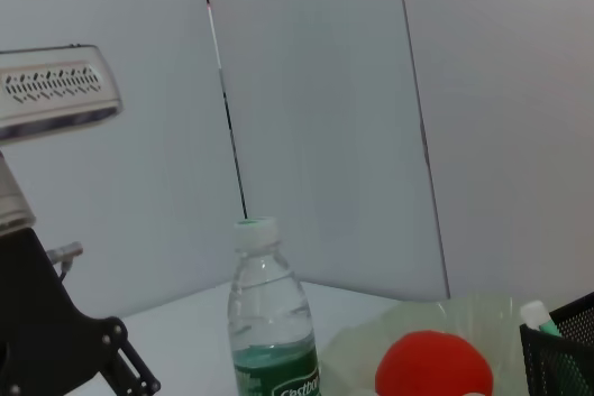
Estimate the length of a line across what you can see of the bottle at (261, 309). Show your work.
Real size ≈ 5.7 cm
Edge pixels: (228, 314), (308, 304)
Size in the image = sqrt((308 - 228)^2 + (314 - 304)^2) = 81 px
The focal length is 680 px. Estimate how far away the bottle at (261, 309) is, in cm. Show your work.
Distance from the camera = focal length * real size / size in the image = 680 * 5.7 / 81 = 47.9 cm
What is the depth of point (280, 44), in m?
0.937
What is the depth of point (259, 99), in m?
0.993
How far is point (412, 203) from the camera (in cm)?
79.8
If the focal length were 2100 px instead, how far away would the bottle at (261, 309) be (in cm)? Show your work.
Distance from the camera = focal length * real size / size in the image = 2100 * 5.7 / 81 = 147.8 cm
